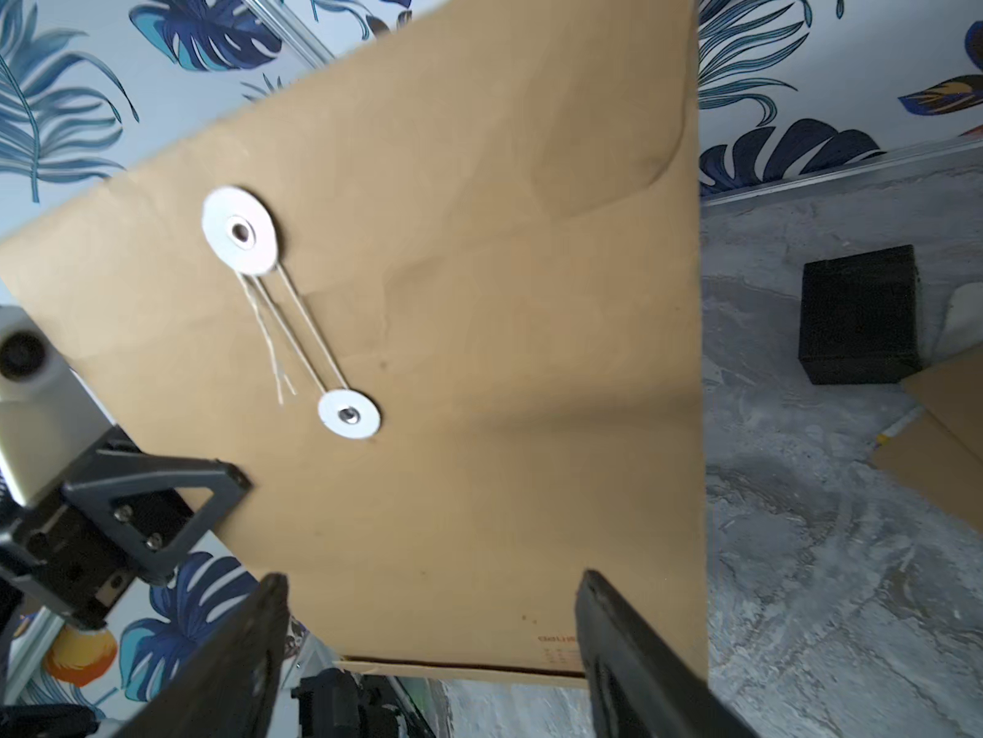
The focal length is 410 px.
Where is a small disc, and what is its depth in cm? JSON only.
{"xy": [348, 411], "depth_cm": 15.6}
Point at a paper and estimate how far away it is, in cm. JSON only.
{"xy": [470, 173], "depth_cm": 10.3}
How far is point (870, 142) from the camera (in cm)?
45.7
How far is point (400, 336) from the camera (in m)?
0.13
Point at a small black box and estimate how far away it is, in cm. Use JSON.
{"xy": [859, 293], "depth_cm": 35.8}
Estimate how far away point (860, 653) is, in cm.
29.0
